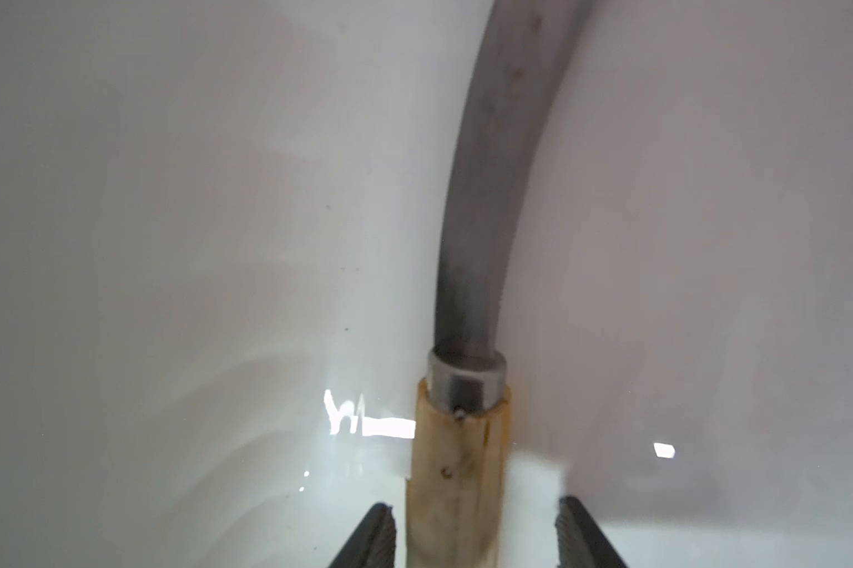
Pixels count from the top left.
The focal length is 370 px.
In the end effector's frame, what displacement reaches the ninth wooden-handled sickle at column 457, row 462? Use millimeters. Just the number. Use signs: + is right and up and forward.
-4, 32, -11
